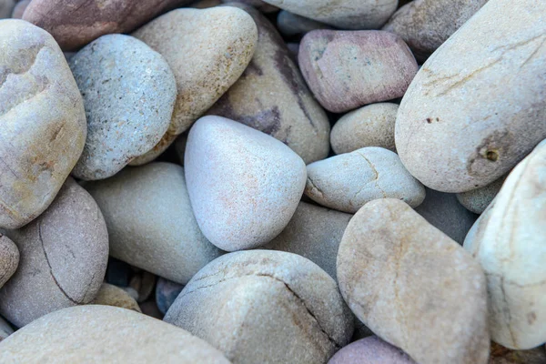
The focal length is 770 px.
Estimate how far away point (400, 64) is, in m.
0.39
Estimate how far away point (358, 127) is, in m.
0.40
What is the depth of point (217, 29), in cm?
39.4
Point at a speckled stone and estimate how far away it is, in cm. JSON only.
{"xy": [121, 102], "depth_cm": 37.7}
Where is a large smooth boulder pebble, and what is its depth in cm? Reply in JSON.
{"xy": [277, 97], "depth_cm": 41.0}
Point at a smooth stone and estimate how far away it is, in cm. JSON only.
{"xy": [200, 57], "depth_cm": 39.3}
